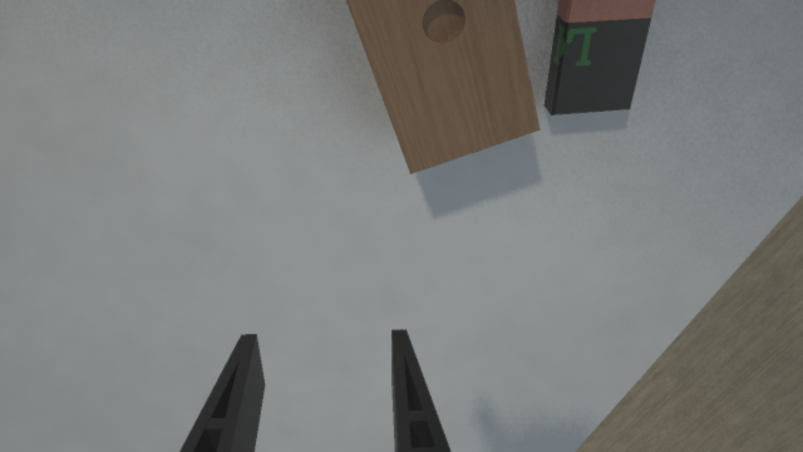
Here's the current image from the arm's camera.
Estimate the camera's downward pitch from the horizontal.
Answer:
About 52 deg
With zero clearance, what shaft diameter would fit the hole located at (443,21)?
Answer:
About 1 cm
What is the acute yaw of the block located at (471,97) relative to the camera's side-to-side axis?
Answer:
About 72 deg
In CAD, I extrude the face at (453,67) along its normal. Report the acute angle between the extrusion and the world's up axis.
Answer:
About 0 deg
